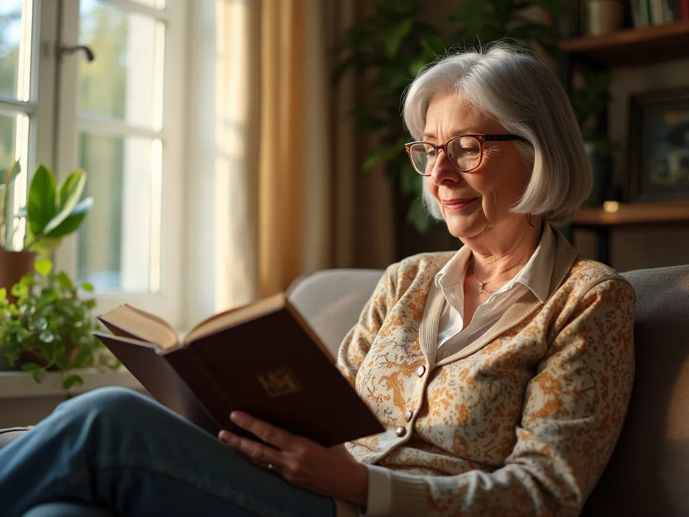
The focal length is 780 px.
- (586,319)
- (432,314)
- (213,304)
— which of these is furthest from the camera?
(213,304)

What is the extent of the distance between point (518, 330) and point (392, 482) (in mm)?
345

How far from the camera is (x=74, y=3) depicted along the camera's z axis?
2.29 meters

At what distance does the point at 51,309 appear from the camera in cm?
186

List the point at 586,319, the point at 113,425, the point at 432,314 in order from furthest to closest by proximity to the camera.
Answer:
the point at 432,314, the point at 586,319, the point at 113,425

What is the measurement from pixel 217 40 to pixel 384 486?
1.87 meters

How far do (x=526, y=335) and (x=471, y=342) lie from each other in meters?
0.13

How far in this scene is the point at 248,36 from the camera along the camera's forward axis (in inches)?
97.5

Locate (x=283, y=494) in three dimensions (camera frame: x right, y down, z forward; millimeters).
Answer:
(-80, 309, 1030)

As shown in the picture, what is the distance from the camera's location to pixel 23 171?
7.14ft

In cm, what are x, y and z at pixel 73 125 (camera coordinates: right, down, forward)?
(-79, -39, 229)

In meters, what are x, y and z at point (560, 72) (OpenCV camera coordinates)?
(0.73, -0.63, 2.65)

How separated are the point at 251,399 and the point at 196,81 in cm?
189

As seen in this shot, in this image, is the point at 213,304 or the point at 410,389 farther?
the point at 213,304

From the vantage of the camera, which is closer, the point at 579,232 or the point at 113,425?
the point at 113,425

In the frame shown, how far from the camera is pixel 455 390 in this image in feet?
4.02

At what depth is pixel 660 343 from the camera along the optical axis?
1311 mm

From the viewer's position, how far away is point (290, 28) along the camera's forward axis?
8.56 ft

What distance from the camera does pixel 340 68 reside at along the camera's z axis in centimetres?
278

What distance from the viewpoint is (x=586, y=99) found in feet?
8.47

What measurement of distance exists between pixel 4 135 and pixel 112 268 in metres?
0.55

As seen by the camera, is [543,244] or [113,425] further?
[543,244]

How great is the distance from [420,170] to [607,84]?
1.26m
